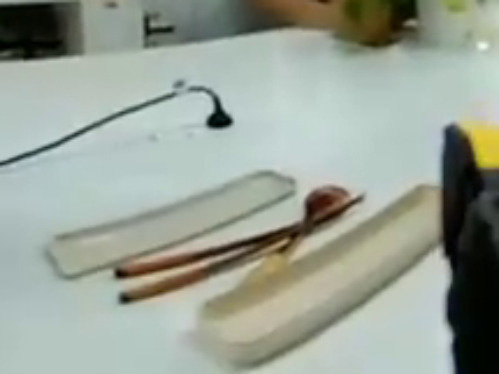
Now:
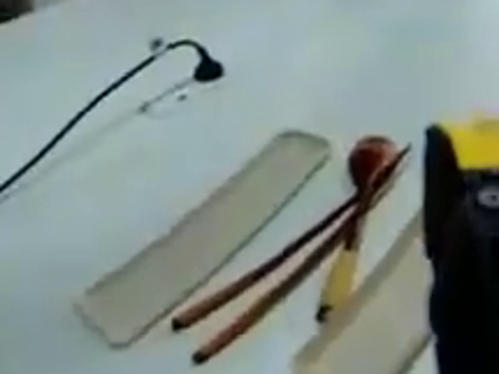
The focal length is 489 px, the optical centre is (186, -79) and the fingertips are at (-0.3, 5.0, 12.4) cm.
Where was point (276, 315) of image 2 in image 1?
[202, 285]
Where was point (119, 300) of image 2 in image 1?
[80, 248]
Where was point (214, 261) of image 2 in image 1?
[168, 240]
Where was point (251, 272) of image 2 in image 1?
[194, 253]
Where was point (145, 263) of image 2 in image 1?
[111, 230]
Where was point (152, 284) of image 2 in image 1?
[110, 244]
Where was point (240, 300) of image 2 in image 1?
[177, 269]
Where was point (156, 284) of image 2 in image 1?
[114, 245]
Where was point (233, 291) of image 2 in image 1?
[174, 262]
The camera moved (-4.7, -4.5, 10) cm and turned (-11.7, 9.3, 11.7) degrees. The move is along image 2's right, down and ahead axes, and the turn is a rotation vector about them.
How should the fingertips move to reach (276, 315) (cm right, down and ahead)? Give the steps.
Same point in image 1: (202, 285)
Lens distortion: too large to triangulate
Depth ≈ 21.9 cm
Right of the camera ≈ 5.4 cm
Down from the camera ≈ 23.7 cm
Offset = (right, down, depth) - fingertips = (5.4, 23.7, 21.9) - (-0.3, 5.0, 12.4) = (5.7, 18.7, 9.5) cm
Between the fingers? no
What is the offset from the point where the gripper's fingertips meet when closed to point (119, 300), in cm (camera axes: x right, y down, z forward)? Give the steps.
Same point in image 1: (80, 248)
Lens distortion: too large to triangulate
Depth ≈ 25.3 cm
Right of the camera ≈ -4.5 cm
Down from the camera ≈ 25.5 cm
Offset = (right, down, depth) - fingertips = (-4.5, 25.5, 25.3) - (-0.3, 5.0, 12.4) = (-4.2, 20.5, 12.9) cm
Between the fingers? no
